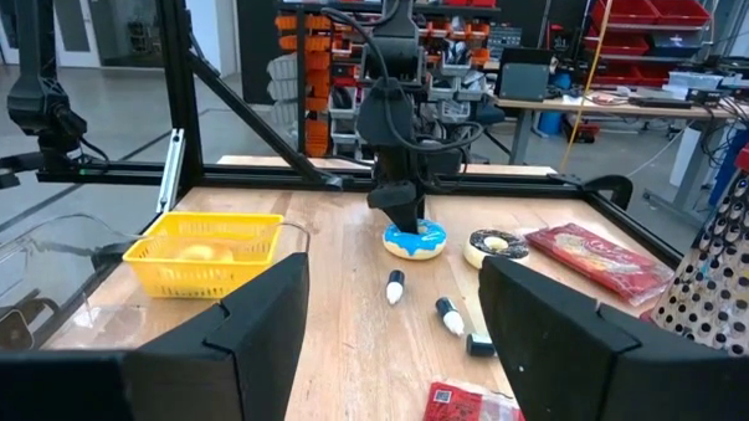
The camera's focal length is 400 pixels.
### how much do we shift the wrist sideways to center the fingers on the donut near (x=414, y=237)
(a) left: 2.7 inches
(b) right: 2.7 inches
(b)

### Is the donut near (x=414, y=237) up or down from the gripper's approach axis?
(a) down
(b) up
(a)

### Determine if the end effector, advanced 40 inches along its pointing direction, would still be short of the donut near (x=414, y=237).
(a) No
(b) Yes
(a)

